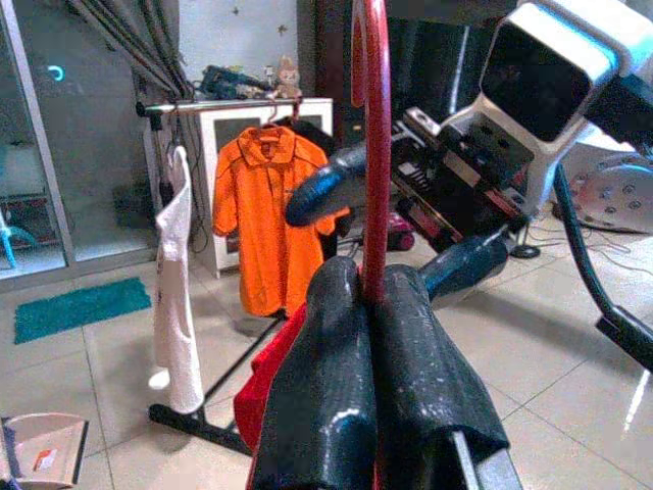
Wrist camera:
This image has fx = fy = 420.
Operator: Where in the image do you see the white garment, and how far from the camera (in m)?
Robot: (174, 287), 0.957 m
Operator: depth check: the orange shirt @ (270, 204) beyond point (228, 472)? True or false?
Robot: True.
Operator: Do you have the hook in sight? True or false?
Robot: True.
